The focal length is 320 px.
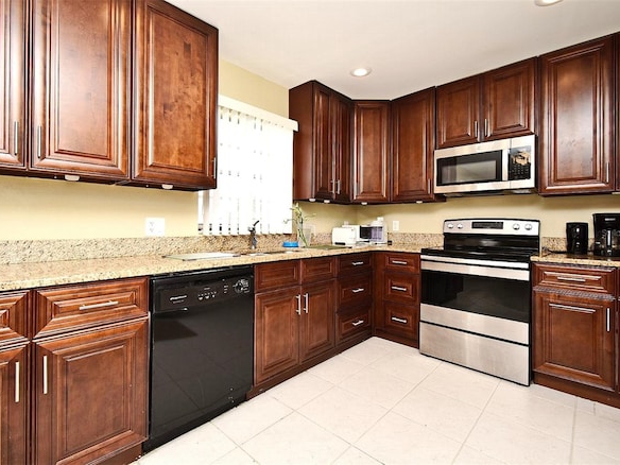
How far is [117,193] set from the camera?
2025mm

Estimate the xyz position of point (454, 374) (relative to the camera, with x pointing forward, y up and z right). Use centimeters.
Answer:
(253, -109, 111)

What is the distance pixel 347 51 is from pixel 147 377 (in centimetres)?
254

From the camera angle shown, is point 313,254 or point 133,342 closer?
point 133,342

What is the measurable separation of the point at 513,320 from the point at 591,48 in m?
2.00

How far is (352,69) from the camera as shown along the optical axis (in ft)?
9.19

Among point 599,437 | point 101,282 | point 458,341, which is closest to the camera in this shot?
point 101,282

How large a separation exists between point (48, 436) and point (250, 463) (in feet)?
2.80

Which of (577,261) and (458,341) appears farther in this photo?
(458,341)

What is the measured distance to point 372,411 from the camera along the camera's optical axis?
1989 mm

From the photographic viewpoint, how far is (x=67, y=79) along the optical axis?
153 centimetres

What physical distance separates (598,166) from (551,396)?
1.62 metres

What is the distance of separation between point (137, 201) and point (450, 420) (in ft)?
7.75

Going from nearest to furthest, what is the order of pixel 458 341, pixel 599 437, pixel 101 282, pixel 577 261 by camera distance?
pixel 101 282 < pixel 599 437 < pixel 577 261 < pixel 458 341

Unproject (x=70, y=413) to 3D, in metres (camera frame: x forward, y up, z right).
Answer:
(1.32, -0.75, -1.00)

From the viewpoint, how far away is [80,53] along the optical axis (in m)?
1.56

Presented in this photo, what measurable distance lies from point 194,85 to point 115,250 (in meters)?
1.15

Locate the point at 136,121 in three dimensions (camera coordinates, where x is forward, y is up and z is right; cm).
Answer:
(177, 61, -96)

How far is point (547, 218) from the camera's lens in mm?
2844

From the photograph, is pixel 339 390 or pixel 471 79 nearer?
pixel 339 390

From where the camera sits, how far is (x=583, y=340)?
221 centimetres

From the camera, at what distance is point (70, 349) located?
1.31 m

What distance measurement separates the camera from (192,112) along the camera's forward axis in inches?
79.6
